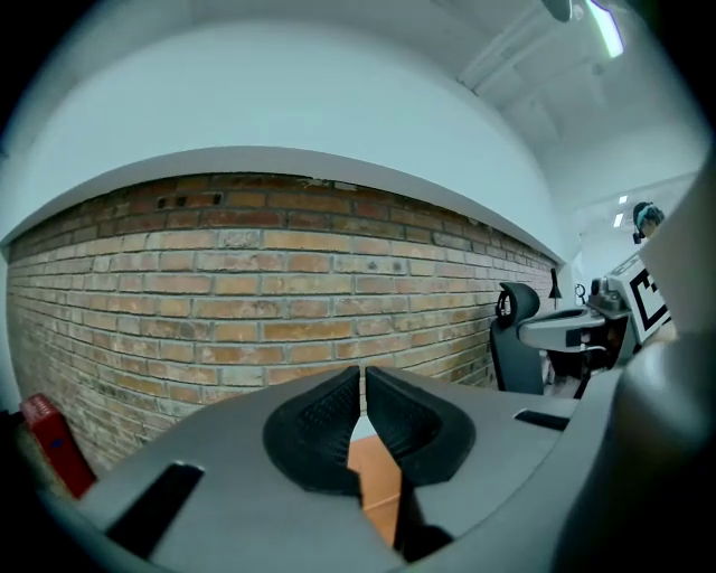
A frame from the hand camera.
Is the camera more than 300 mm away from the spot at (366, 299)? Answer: Yes
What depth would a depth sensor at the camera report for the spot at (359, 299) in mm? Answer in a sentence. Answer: Seen from the camera, the spot at (359, 299) lies at a depth of 450 mm.
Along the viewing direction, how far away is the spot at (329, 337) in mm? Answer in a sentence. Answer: The distance from the camera to the spot at (329, 337) comes out to 416 mm.
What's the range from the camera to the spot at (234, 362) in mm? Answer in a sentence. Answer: From the viewpoint of this photo, the spot at (234, 362) is 333 mm away.
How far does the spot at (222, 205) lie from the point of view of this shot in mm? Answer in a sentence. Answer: The estimated depth of the spot at (222, 205) from the camera is 336 mm.
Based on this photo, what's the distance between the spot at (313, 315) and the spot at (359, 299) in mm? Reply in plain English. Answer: Straight-line distance, the spot at (313, 315) to the spot at (359, 299): 127 mm.
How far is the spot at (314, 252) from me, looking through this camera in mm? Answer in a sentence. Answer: From the viewpoint of this photo, the spot at (314, 252) is 416 mm away.
